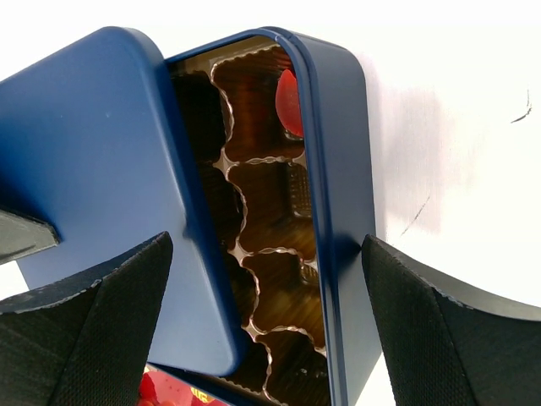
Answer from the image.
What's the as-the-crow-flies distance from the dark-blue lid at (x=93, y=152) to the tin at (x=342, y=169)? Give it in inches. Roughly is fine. 5 in
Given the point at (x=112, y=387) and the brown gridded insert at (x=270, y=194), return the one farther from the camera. the brown gridded insert at (x=270, y=194)
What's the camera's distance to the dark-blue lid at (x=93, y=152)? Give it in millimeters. 165 mm
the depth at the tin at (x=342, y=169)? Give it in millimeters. 131 mm
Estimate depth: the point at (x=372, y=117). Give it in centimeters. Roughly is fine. 16 cm
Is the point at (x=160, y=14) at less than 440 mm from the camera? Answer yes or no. yes
